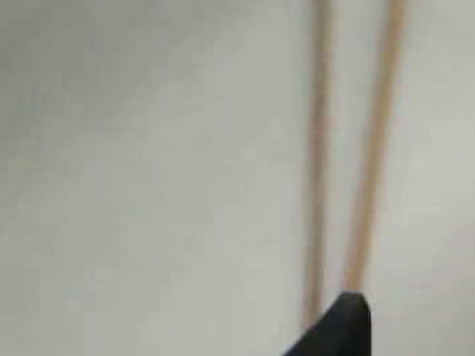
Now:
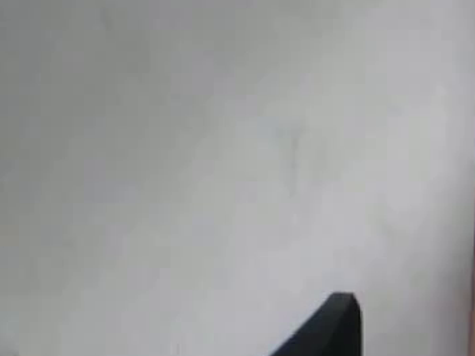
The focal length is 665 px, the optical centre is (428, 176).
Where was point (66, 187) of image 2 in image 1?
[40, 105]
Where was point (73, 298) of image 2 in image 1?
[36, 184]
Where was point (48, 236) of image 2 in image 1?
[23, 139]
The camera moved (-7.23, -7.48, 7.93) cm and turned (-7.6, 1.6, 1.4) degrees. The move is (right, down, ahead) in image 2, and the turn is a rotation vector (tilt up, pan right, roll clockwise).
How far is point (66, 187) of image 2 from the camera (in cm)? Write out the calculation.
Match in image 1: (40, 105)
Lens distortion: small
With the camera's turn undone = (40, 105) rotated by (7.6, -1.6, -1.4) degrees = (3, 22)
Disparity in y = 22 - 187 = -165 px
Pixels from centre = 22 - 176 = -154 px
Depth = (focal length * move down - pixels from centre * move ahead) / disparity = (665 * (-7.48) - (-154) * 7.93) / (-165) = (-4974.2 - (-1221.22)) / (-165) = -3752.98 / (-165) = 22.7 cm
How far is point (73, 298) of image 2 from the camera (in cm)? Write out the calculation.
Match in image 1: (36, 184)
Lens distortion: small
With the camera's turn undone = (36, 184) rotated by (7.6, -1.6, -1.4) degrees = (7, 105)
Disparity in y = 105 - 298 = -193 px
Pixels from centre = 105 - 176 = -71 px
Depth = (focal length * move down - pixels from centre * move ahead) / disparity = (665 * (-7.48) - (-71) * 7.93) / (-193) = (-4974.2 - (-563.03)) / (-193) = -4411.17 / (-193) = 22.9 cm
